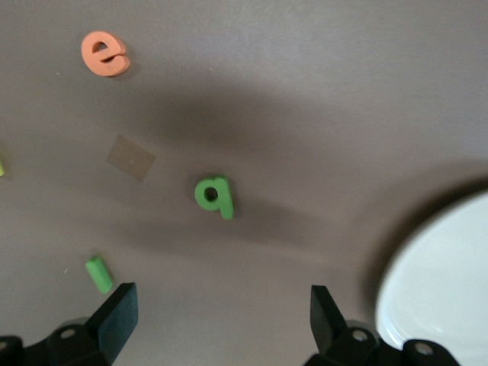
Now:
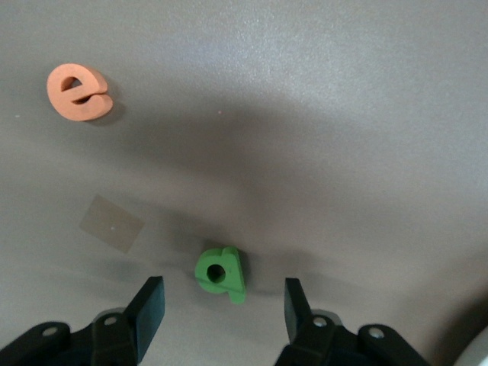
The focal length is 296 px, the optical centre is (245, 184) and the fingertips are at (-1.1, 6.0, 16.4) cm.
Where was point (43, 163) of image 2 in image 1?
[77, 110]
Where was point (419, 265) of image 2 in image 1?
[361, 194]
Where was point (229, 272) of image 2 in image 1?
[220, 193]
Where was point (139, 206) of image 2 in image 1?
[152, 143]
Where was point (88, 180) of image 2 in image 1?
[112, 123]
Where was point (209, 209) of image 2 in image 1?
[204, 145]
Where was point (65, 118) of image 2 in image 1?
[95, 74]
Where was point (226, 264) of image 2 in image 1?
[218, 187]
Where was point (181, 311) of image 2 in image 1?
[184, 226]
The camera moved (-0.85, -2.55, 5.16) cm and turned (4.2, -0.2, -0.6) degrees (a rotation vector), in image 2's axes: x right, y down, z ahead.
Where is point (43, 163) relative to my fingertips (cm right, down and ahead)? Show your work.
In image 1: (77, 110)
Lens distortion: small
With the camera's turn undone = (77, 110) rotated by (-4.2, 0.2, 0.6) degrees = (82, 131)
Shift in x = 82 - 43 = 39 px
Pixels from centre = 82 - 245 = -163 px
Depth = (focal length × move right - pixels from centre × move ahead) / shift = (296 × (-0.85) - (-163) × 5.16) / 39 = (-251.6 - (-841.08)) / 39 = 589.48 / 39 = 15.1 cm
Right of the camera ≈ -10.5 cm
Down from the camera ≈ -1.1 cm
Offset = (right, down, depth) - fingertips = (-10.5, -1.1, 15.1) - (-1.1, 6.0, 16.4) = (-9.4, -7.1, -1.3) cm
Between the fingers? no
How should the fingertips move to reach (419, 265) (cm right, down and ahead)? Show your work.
In image 1: (361, 194)
Lens distortion: small
With the camera's turn undone = (361, 194) rotated by (-4.2, 0.2, 0.6) degrees = (363, 217)
Shift in x = 363 - 419 = -56 px
Pixels from centre = 363 - 245 = 118 px
Depth = (focal length × move right - pixels from centre × move ahead) / shift = (296 × (-0.85) - 118 × 5.16) / (-56) = (-251.6 - 608.88) / (-56) = -860.48 / (-56) = 15.4 cm
Right of the camera = (x - centre x) × depth / focal length = (419 - 245) × 15.4 / 296 = 9.1 cm
Down from the camera = (y - centre y) × depth / focal length = (265 - 184) × 15.4 / 296 = 4.2 cm
Offset = (right, down, depth) - fingertips = (9.1, 4.2, 15.4) - (-1.1, 6.0, 16.4) = (10.2, -1.8, -1.0) cm
Between the fingers? no
